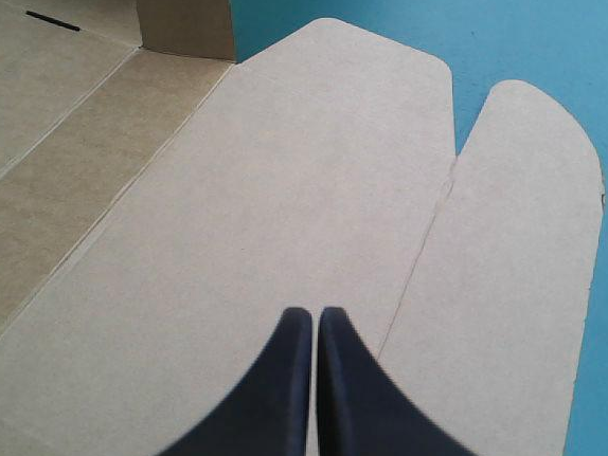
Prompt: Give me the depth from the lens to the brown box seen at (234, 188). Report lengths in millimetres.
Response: 351 millimeters

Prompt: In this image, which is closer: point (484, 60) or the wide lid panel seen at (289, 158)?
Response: the wide lid panel seen at (289, 158)

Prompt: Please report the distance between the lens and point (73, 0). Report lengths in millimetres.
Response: 468 millimeters

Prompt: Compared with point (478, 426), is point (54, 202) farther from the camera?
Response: yep

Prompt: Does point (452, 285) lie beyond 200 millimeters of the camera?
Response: yep

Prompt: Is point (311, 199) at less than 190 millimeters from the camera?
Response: nope

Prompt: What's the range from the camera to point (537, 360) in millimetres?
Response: 291 millimeters

